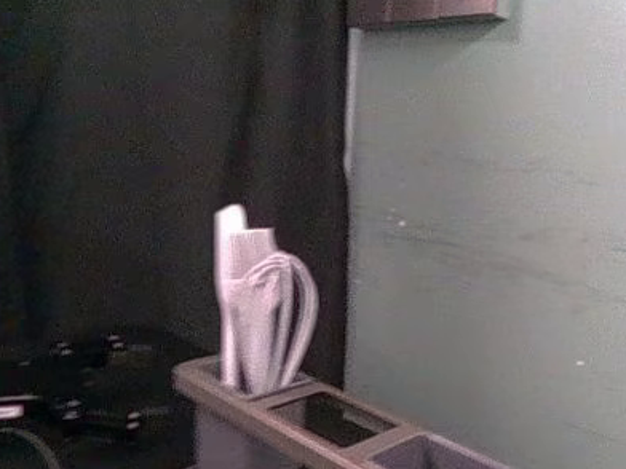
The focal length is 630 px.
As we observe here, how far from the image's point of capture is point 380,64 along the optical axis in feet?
3.241

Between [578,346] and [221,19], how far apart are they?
2.188 feet

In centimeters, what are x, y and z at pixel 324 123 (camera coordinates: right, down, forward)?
(2.2, -17.2, 101.0)

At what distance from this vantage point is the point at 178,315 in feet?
3.291

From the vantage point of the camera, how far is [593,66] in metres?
0.744

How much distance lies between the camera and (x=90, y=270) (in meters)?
0.926

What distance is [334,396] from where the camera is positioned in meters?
0.374

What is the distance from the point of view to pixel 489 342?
0.875m

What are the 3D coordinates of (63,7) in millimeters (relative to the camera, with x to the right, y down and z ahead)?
(-309, -282, 849)

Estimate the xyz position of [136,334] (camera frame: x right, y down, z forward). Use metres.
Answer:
(-0.255, 0.148, 0.940)

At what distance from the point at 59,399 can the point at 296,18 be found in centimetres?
69.0

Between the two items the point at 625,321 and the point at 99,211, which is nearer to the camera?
the point at 625,321

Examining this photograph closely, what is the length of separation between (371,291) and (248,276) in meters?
0.676

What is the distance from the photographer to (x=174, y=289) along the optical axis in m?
0.995

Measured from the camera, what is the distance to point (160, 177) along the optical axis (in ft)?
3.113

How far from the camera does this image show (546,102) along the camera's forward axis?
79.0 cm

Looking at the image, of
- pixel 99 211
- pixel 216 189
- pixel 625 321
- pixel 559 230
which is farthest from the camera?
pixel 216 189

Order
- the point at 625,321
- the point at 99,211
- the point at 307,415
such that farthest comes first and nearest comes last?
the point at 99,211 > the point at 625,321 > the point at 307,415

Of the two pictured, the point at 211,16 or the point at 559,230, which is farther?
the point at 211,16

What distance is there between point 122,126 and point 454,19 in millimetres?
474

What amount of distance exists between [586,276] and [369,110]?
43.3 centimetres

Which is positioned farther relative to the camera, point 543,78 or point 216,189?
point 216,189

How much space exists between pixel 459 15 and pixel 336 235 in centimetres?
38.4
